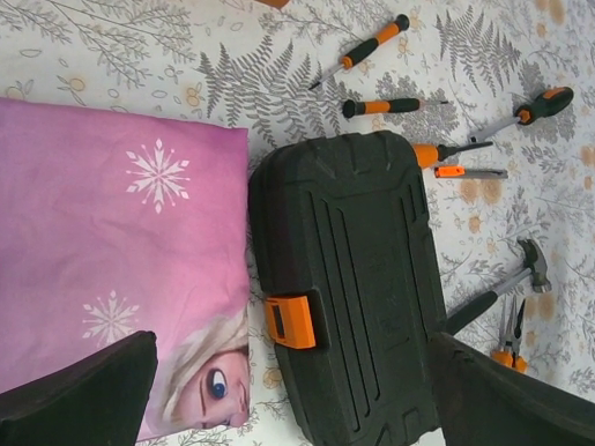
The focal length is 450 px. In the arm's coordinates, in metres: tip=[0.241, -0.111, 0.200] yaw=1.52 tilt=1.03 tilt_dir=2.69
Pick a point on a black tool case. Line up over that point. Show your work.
Black tool case: at (342, 239)
Where the gripper would land: (157, 320)
Offset right in the picture ≈ 0.119 m
Offset up in the picture ≈ 0.055 m
Picture right, in the arm's axes = (cos(yaw), sin(yaw)) = (cos(1.52), sin(1.52)) = (0.051, 0.999)
Picture up, in the arm's axes = (-sin(yaw), cos(yaw)) = (-0.999, 0.051)
Move = offset right × picture right + offset up × picture up = 0.119 × (0.051, 0.999) + 0.055 × (-0.999, 0.051) = (-0.049, 0.122) m
New position = tip + move = (0.241, -0.111) + (-0.049, 0.122) = (0.192, 0.011) m
Length of the move = √((-0.049)² + 0.122²) = 0.131 m
Lined up already (within 0.02 m)? 0.131 ≥ 0.02, so no
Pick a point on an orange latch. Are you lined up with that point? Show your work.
Orange latch: at (289, 314)
Where the gripper would land: (157, 320)
Offset right in the picture ≈ 0.087 m
Offset up in the picture ≈ 0.002 m
Picture right, in the arm's axes = (cos(yaw), sin(yaw)) = (cos(1.52), sin(1.52)) = (0.051, 0.999)
Picture up, in the arm's axes = (-sin(yaw), cos(yaw)) = (-0.999, 0.051)
Move = offset right × picture right + offset up × picture up = 0.087 × (0.051, 0.999) + 0.002 × (-0.999, 0.051) = (0.002, 0.087) m
New position = tip + move = (0.241, -0.111) + (0.002, 0.087) = (0.243, -0.024) m
Length of the move = √(0.002² + 0.087²) = 0.087 m
Lined up (within 0.02 m)? 0.087 ≥ 0.02, so no
